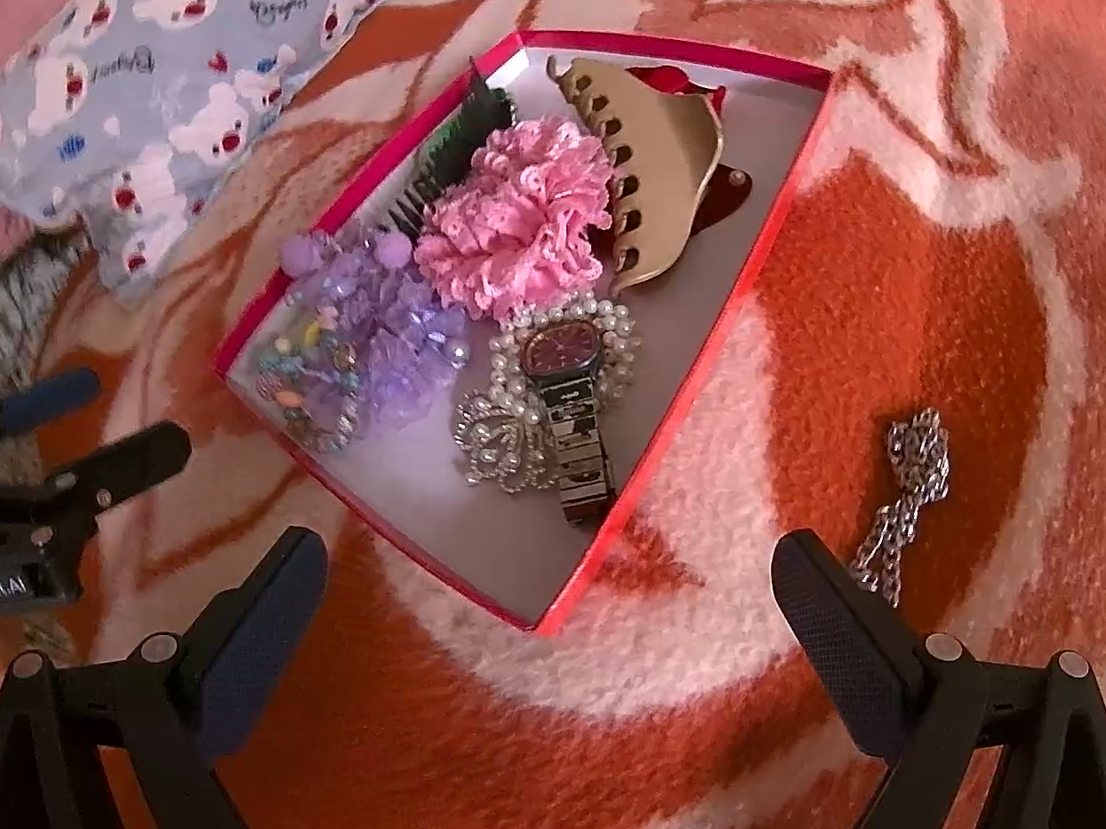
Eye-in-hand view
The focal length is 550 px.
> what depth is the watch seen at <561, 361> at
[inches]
7.6 inches
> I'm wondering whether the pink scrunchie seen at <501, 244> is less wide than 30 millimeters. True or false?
false
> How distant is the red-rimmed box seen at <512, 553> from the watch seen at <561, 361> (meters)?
0.069 meters
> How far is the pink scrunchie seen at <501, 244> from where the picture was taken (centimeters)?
20.8 centimeters
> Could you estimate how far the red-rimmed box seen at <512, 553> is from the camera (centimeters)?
18.2 centimeters
